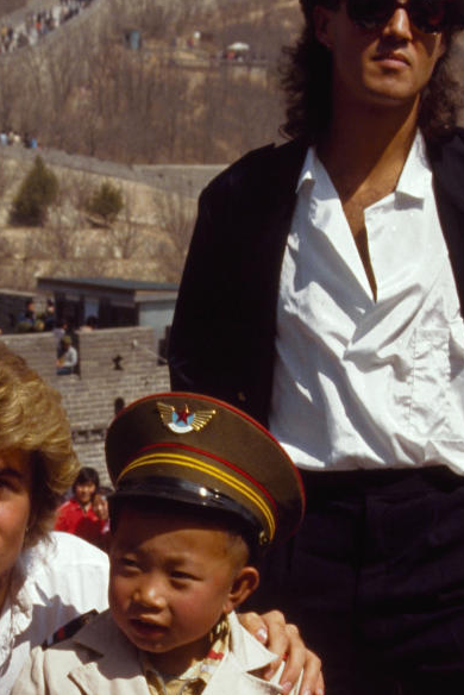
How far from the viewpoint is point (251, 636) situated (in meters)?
2.70

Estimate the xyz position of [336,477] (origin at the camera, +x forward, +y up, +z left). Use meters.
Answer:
(2.96, -0.23, -0.18)

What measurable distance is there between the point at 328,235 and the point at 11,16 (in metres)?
68.6

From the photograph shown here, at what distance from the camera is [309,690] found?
8.68ft

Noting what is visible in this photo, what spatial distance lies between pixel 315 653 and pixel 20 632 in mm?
529

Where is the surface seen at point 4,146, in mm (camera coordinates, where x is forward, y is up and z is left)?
(52620, 6178, 7049)

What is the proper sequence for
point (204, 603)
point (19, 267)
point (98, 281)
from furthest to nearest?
1. point (19, 267)
2. point (98, 281)
3. point (204, 603)

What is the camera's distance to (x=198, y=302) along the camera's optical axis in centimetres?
318

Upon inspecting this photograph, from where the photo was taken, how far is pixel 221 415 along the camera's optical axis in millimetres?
2688

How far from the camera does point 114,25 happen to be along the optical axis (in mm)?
73980

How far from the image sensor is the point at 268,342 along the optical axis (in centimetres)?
304

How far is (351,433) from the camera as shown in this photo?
292 centimetres

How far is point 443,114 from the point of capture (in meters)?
3.15

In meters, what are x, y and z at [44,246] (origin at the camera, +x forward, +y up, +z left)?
(48.92, 2.89, 5.41)

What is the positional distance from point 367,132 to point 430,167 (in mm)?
129

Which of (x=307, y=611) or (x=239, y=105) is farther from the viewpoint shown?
(x=239, y=105)

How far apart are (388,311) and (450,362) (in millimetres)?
156

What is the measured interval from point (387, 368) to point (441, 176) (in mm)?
374

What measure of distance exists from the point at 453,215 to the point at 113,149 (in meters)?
62.5

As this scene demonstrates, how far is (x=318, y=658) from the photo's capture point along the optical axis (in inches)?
110

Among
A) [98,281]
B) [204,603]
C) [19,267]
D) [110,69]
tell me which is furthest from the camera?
[110,69]
